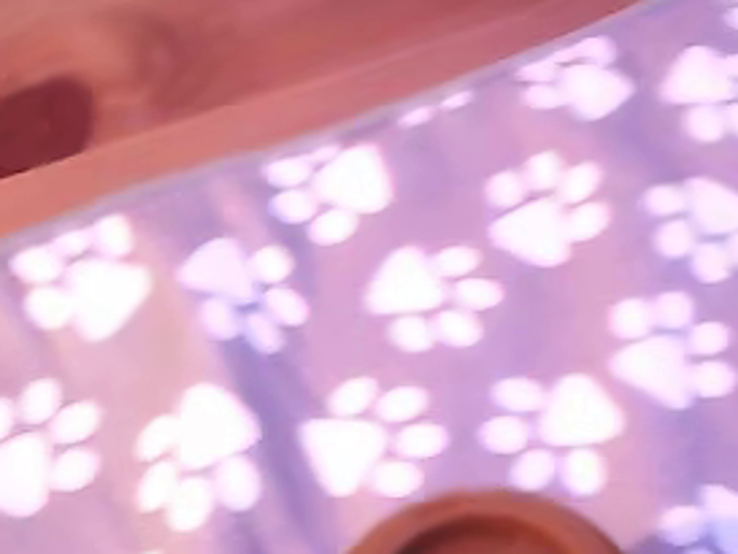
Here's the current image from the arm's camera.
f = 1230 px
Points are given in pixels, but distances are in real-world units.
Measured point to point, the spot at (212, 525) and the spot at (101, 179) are 10 cm apart.
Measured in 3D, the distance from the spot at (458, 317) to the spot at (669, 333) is 5 cm.
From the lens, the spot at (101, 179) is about 33 cm away.
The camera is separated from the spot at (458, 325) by 30 cm.
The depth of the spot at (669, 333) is 30 cm.
